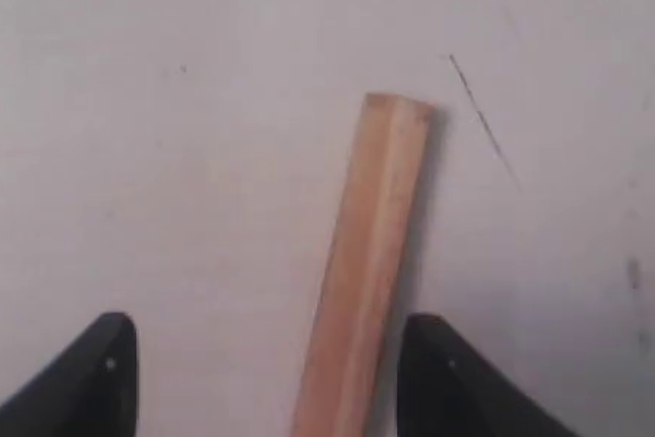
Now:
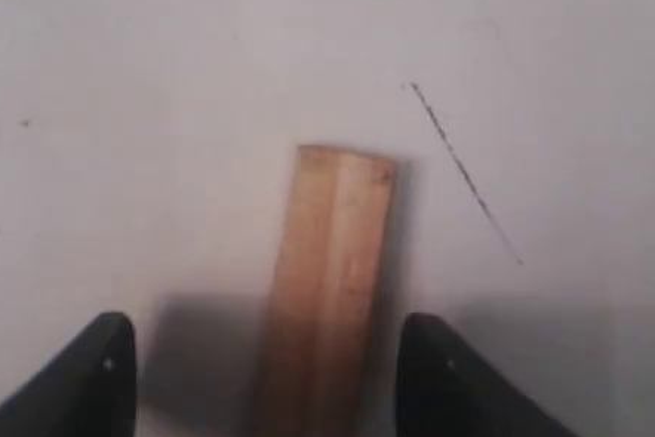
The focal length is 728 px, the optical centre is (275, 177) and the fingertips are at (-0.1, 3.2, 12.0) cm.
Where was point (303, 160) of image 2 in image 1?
[368, 102]
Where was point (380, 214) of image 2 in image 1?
[419, 138]
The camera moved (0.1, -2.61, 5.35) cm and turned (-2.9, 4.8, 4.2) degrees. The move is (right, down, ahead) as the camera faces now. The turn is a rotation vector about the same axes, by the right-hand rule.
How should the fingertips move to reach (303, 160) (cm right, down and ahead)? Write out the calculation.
Same point in image 1: (368, 102)
Lens distortion: small
Corrected for the turn = (368, 102) rotated by (2.9, -4.8, -4.2) degrees = (300, 61)
Shift in y = 61 - 160 = -99 px
Pixels from centre = 61 - 177 = -116 px
Depth = (focal length * move down - pixels from centre * move ahead) / shift = (728 * (-2.61) - (-116) * 5.35) / (-99) = (-1900.08 - (-620.6)) / (-99) = -1279.48 / (-99) = 12.9 cm
Right of the camera = (x - centre x) * depth / focal length = (303 - 275) * 12.9 / 728 = 0.5 cm
Down from the camera = (y - centre y) * depth / focal length = (160 - 177) * 12.9 / 728 = -0.3 cm
From the fingertips = (right, down, depth) - fingertips = (0.5, -0.3, 12.9) - (-0.1, 3.2, 12.0) = (0.6, -3.5, 0.9) cm
Would closing now pinch that exact spot? no
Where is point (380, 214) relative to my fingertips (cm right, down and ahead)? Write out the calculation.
Same point in image 1: (419, 138)
Lens distortion: small
Corrected for the turn = (419, 138) rotated by (2.9, -4.8, -4.2) degrees = (352, 94)
Shift in y = 94 - 214 = -120 px
Pixels from centre = 94 - 177 = -83 px
Depth = (focal length * move down - pixels from centre * move ahead) / shift = (728 * (-2.61) - (-83) * 5.35) / (-120) = (-1900.08 - (-444.05)) / (-120) = -1456.03 / (-120) = 12.1 cm
Right of the camera = (x - centre x) * depth / focal length = (380 - 275) * 12.1 / 728 = 1.7 cm
Down from the camera = (y - centre y) * depth / focal length = (214 - 177) * 12.1 / 728 = 0.6 cm
From the fingertips = (right, down, depth) - fingertips = (1.7, 0.6, 12.1) - (-0.1, 3.2, 12.0) = (1.8, -2.6, 0.1) cm
Would closing now pinch that exact spot? no
